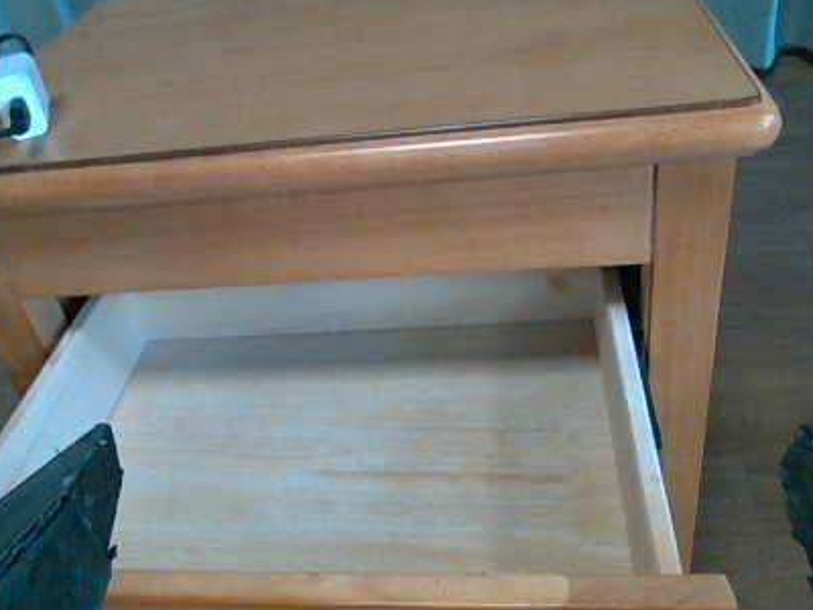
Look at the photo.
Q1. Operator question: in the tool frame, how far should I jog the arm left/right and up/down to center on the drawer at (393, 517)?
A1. right 0.4cm, down 27.1cm

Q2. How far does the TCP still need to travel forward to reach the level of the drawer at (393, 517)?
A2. 23.7cm

